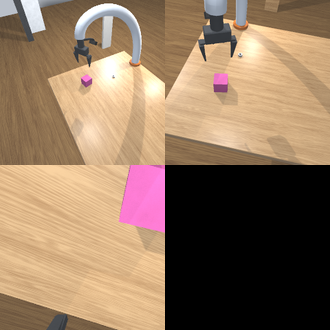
How much extra depth does point (x=162, y=326) have over the block at (x=156, y=189)?
A: 180mm
B: 293mm
A: 180mm
Is the gap between the camera and point (x=6, y=192) smaller than 700mm?
A: Yes
B: No
A: Yes
Which is closer to where the photo was taken from, point (x=22, y=317) or point (x=103, y=169)?
A: point (x=22, y=317)
B: point (x=103, y=169)
B: point (x=103, y=169)
From this vantage point, how far off is point (x=116, y=242)?
A: 337mm
B: 581mm
C: 195mm
D: 113mm
A: 337mm
Depth reading at point (x=44, y=204)?
A: 199mm
B: 329mm
B: 329mm
depth of point (x=116, y=210)
A: 82mm
B: 313mm
C: 160mm
B: 313mm
